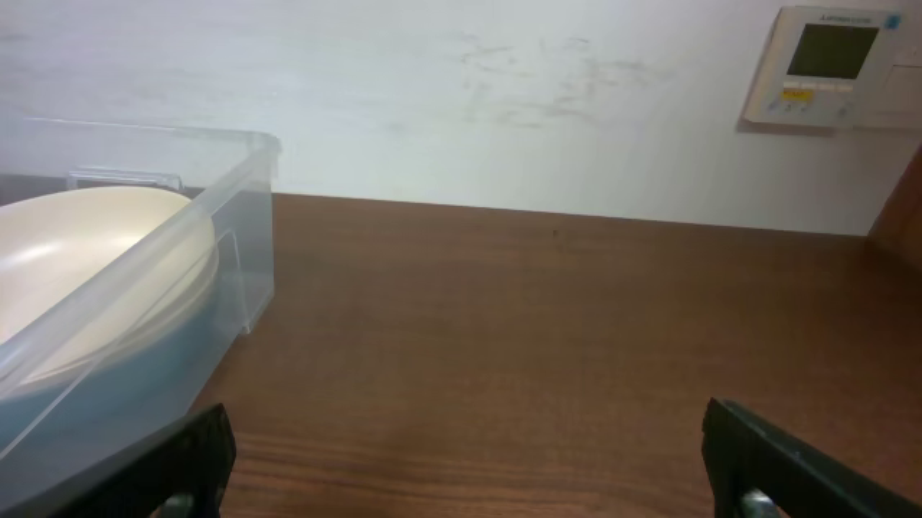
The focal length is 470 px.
What is the lateral distance, with direction, from the gripper tips to the container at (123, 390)?
=> left: 17.2 cm
Looking down the gripper's axis, how far ahead of the tips is the container?
=> about 11.4 cm
